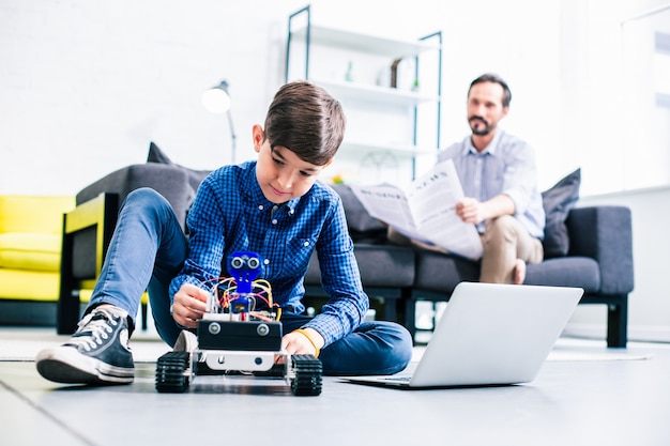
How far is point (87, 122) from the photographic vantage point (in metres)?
4.43

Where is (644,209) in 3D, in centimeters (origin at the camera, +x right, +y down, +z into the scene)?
(167, -7, 418)

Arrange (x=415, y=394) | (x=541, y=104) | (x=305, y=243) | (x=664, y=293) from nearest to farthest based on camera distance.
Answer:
(x=415, y=394)
(x=305, y=243)
(x=664, y=293)
(x=541, y=104)

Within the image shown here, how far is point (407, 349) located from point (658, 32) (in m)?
3.36

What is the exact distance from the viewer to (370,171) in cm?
515

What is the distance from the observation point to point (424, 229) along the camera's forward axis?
2703 millimetres

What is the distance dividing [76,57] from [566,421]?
4.09 metres

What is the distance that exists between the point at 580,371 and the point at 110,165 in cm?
332

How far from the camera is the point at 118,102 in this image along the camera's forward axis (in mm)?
4504

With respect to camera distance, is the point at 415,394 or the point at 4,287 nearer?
the point at 415,394

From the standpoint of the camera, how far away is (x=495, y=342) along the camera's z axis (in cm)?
122

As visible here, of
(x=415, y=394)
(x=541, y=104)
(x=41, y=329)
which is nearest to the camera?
(x=415, y=394)

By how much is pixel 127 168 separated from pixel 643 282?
114 inches

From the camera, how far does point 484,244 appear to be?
279cm

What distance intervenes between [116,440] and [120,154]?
3.96 metres

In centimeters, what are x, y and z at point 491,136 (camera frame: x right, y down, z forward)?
(61, -34, 302)

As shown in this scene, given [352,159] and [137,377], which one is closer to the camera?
[137,377]

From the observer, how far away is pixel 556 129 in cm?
490

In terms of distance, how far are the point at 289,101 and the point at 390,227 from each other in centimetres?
163

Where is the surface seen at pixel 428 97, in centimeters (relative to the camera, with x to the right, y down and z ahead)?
(62, -82, 511)

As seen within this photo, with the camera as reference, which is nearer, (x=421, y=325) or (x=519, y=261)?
(x=519, y=261)

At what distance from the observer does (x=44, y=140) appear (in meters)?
4.34

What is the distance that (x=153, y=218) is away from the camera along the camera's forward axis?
125cm
